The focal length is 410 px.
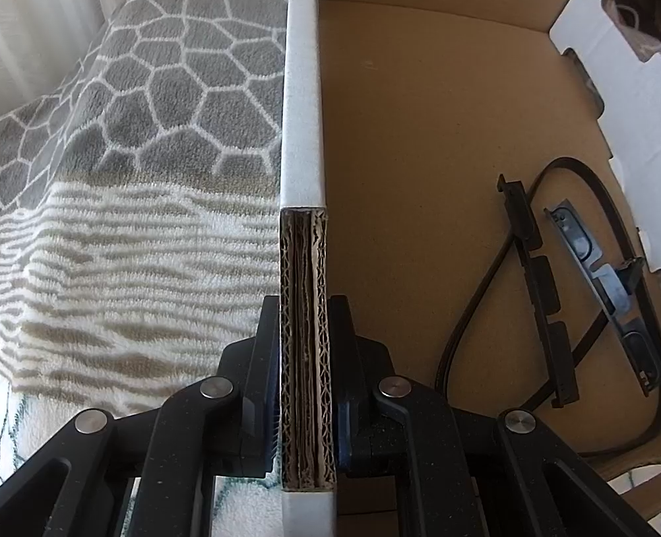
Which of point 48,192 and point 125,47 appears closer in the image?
point 48,192

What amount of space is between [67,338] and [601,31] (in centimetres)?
29.5

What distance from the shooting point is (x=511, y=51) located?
0.643 feet

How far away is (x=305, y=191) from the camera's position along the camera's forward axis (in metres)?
0.082

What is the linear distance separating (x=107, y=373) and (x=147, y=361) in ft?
0.051

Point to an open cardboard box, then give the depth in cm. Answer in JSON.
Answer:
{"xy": [440, 98], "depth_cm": 17.4}

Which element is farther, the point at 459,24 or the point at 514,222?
the point at 459,24

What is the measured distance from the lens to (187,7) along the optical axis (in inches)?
7.25

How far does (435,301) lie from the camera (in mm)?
140

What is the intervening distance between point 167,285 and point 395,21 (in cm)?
17.8

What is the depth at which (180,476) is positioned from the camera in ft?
0.191

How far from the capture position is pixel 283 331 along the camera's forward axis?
0.085 metres

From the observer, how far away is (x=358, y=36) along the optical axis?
183 millimetres

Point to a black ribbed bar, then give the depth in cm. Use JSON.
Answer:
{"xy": [539, 283], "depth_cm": 13.6}

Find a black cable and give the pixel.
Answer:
(472, 310)

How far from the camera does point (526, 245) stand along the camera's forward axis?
0.140 meters

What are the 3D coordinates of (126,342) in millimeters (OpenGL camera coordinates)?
(-69, -27, -126)

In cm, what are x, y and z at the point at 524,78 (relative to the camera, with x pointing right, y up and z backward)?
(11.0, 10.0, -18.9)

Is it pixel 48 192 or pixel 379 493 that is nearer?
pixel 379 493

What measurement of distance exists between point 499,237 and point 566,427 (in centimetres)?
8.1
